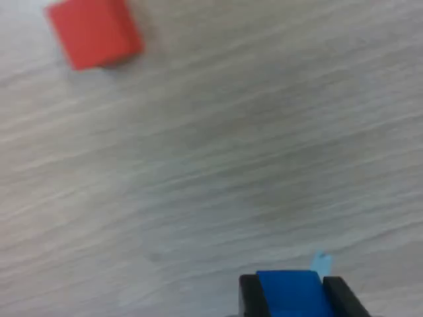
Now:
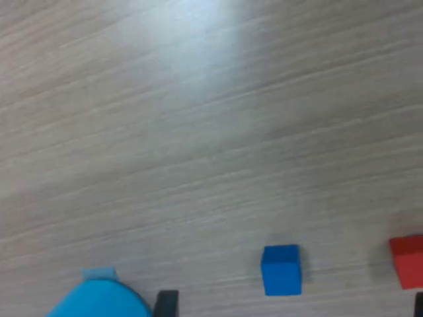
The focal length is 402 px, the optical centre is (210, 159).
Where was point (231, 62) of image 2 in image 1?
out of view
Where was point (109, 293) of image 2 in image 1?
out of view
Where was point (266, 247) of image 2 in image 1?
out of view
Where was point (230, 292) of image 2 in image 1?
out of view
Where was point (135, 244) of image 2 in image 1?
out of view
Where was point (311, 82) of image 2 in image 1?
out of view
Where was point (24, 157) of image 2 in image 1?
out of view
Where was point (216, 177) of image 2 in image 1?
out of view
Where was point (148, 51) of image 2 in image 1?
out of view
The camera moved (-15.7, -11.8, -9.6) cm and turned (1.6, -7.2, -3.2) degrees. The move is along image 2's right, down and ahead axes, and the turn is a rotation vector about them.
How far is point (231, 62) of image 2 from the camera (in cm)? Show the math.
In image 1: out of view, so can't triangulate
Estimated depth ≈ 27.7 cm
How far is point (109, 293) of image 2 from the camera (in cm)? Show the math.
In image 1: out of view, so can't triangulate
Estimated depth ≈ 33.1 cm
